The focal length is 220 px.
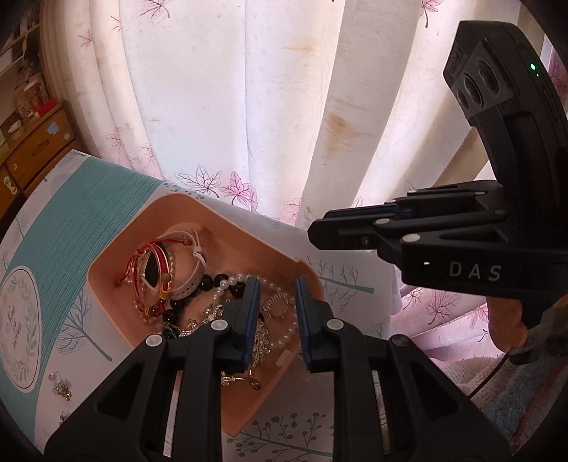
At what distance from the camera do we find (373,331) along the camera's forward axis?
0.567ft

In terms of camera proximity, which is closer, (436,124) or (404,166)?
(436,124)

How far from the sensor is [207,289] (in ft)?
0.595

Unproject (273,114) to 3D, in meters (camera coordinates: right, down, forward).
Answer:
(-0.006, -0.123, 0.226)

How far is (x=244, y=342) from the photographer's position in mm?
72

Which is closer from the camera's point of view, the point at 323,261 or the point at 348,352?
the point at 348,352

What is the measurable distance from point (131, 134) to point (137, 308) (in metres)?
0.452

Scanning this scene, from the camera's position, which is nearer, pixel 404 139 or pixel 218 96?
pixel 404 139

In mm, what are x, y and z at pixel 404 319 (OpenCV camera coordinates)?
(275, 210, 384)

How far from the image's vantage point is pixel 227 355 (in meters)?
0.066

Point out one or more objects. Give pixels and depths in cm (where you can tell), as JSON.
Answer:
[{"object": "counter", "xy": [67, 227]}, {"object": "pink tray", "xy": [227, 227], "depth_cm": 18.6}]

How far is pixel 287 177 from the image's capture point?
30.2 cm

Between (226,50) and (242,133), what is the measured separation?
152 millimetres

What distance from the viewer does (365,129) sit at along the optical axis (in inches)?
6.47

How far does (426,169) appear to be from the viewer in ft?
0.547

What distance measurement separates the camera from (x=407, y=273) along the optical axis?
0.070m

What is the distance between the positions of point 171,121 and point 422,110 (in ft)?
1.221

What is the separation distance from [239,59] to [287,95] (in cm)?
11.9
